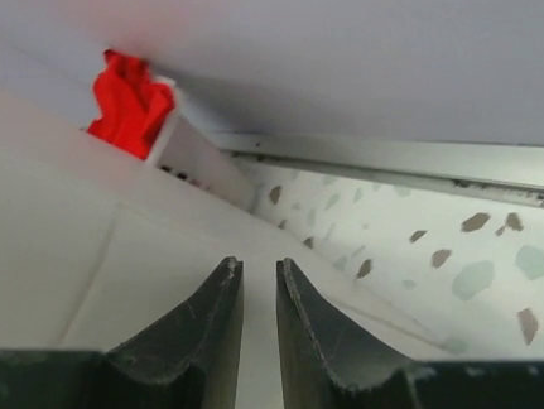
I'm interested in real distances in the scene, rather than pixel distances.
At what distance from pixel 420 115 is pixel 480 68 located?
68mm

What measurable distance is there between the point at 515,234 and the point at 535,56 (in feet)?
0.239

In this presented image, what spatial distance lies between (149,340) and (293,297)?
35 millimetres

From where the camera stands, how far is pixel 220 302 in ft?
0.344

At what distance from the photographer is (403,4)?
0.596ft

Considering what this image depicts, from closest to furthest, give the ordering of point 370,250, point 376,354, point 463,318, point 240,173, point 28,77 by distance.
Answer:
point 376,354 < point 463,318 < point 370,250 < point 240,173 < point 28,77

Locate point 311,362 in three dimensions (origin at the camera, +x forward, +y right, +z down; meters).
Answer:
(0.075, 0.006, 0.024)

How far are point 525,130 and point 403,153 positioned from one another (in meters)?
0.077

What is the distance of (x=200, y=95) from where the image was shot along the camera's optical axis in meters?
0.482

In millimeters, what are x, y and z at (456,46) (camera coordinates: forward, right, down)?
(192, 71, -61)

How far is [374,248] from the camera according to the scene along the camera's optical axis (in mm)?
274

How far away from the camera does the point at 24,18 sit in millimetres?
528

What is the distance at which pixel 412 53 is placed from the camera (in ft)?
0.693

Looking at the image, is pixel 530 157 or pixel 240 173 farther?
pixel 240 173

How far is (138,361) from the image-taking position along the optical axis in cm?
7.4

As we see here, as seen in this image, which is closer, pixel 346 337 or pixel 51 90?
pixel 346 337

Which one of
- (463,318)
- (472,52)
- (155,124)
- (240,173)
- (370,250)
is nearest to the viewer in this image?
(472,52)

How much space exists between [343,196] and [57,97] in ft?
2.125

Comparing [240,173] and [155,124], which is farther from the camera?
[240,173]

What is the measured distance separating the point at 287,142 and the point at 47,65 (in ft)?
1.802

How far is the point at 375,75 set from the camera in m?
0.247

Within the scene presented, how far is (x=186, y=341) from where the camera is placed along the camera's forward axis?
0.084 metres

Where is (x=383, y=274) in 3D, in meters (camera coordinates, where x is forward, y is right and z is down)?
(0.260, 0.058, 0.037)
